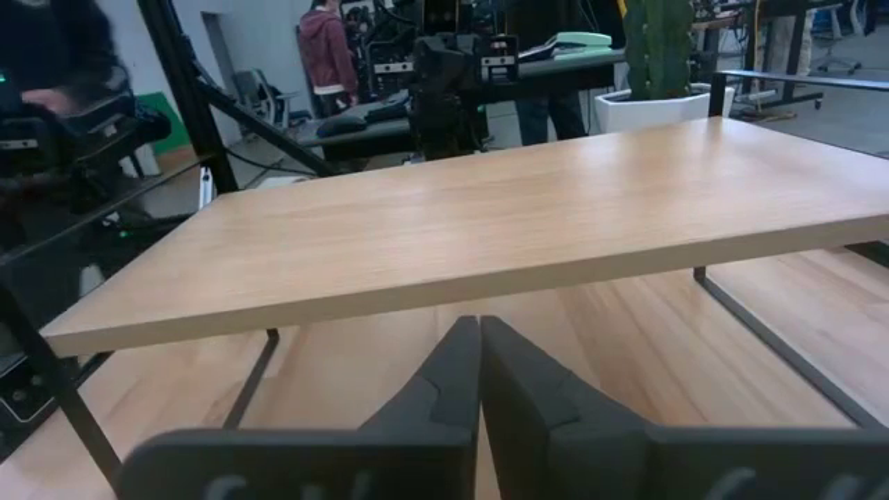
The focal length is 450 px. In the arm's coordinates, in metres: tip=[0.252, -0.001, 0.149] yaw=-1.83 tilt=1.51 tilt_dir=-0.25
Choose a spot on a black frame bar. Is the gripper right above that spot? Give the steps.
Black frame bar: at (820, 381)
Where the gripper would land: (497, 399)
Error right in the picture ≈ 0.198 m
Error up in the picture ≈ 0.127 m
Picture right, in the arm's axes = (cos(yaw), sin(yaw)) = (cos(-1.83), sin(-1.83)) = (-0.256, -0.967)
Picture up, in the arm's axes = (-sin(yaw), cos(yaw)) = (0.967, -0.256)
Move = error right × picture right + error up × picture up = 0.198 × (-0.256, -0.967) + 0.127 × (0.967, -0.256) = (0.072, -0.224) m
Goal = tip + move = (0.252, -0.001) + (0.072, -0.224) = (0.324, -0.225) m
Distance to move = √(0.072² + (-0.224)²) = 0.235 m
Lined up (within 0.02 m)? 0.235 ≥ 0.02, so no
